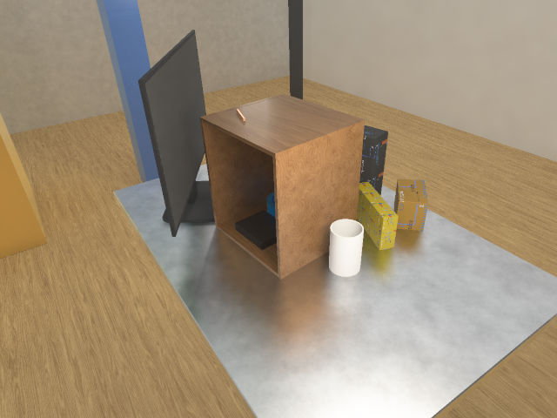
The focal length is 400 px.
Compute the depth of the box @ column 411, row 204 in camera coordinates. 98.2 cm
How far from the camera would you say the mug @ column 345, row 247 is? 84.2 cm
If I'm looking through this camera, how far away is point column 364, row 203? 100.8 cm
Nearer to camera: point column 444, row 216, or the monitor @ column 178, row 132? the monitor @ column 178, row 132
How much distance separates the camera from point column 318, row 293? 84.3 cm
How far is it from the monitor @ column 178, row 132 over to the mug @ column 345, row 247? 47.6 cm
please estimate depth for point column 441, row 233 100.4 cm
